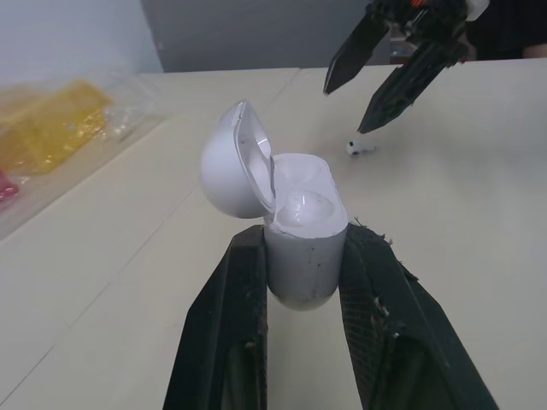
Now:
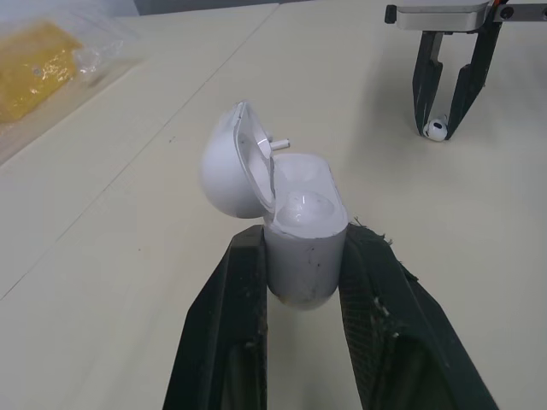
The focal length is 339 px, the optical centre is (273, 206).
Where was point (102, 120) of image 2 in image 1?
[132, 177]
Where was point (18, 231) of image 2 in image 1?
[49, 295]
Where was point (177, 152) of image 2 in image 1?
[209, 217]
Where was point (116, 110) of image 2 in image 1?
[146, 168]
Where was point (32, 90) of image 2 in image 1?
[66, 147]
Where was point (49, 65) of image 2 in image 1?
[85, 124]
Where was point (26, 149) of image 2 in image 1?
[56, 205]
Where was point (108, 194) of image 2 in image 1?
[141, 259]
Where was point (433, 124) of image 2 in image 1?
moved
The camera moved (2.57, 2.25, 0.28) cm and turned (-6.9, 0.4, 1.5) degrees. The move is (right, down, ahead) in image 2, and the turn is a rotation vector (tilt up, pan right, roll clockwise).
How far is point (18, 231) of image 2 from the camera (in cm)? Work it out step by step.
Match in image 1: (49, 295)
Lens distortion: small
Without the rotation = (49, 295) rotated by (6.9, -0.4, -1.5) degrees = (53, 258)
Disparity in x = 53 - 18 = 35 px
Pixels from centre = 53 - 273 = -220 px
Depth = (focal length · move right - pixels from centre · move ahead) / disparity = (339 · 2.57 - (-220) · 0.28) / 35 = (871.23 - (-61.6)) / 35 = 932.83 / 35 = 26.7 cm
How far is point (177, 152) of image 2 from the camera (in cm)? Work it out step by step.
Match in image 1: (209, 217)
Lens distortion: small
Without the rotation = (209, 217) rotated by (6.9, -0.4, -1.5) degrees = (206, 178)
Disparity in x = 206 - 177 = 29 px
Pixels from centre = 206 - 273 = -67 px
Depth = (focal length · move right - pixels from centre · move ahead) / disparity = (339 · 2.57 - (-67) · 0.28) / 29 = (871.23 - (-18.76)) / 29 = 889.99 / 29 = 30.7 cm
